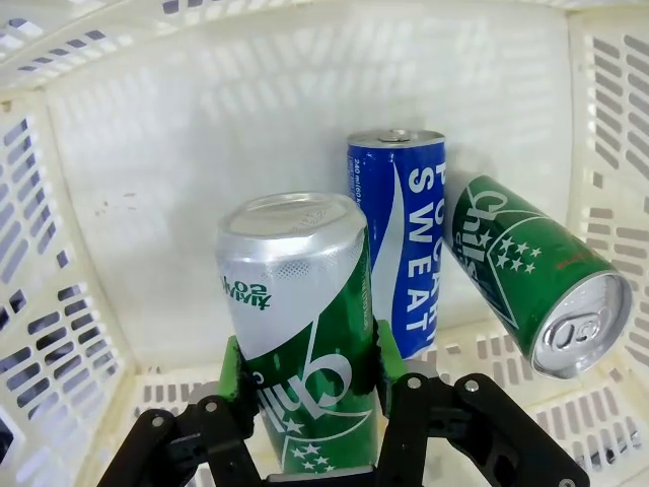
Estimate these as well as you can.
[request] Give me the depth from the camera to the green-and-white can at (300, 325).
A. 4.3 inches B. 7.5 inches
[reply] A
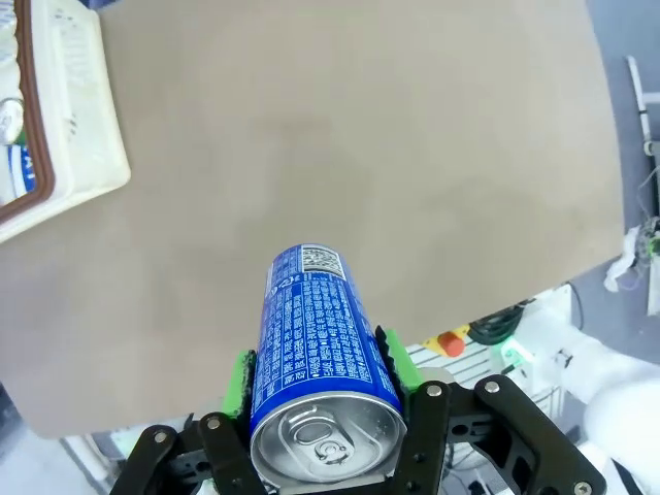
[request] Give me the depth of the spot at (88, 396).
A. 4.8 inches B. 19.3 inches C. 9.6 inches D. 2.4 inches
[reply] B
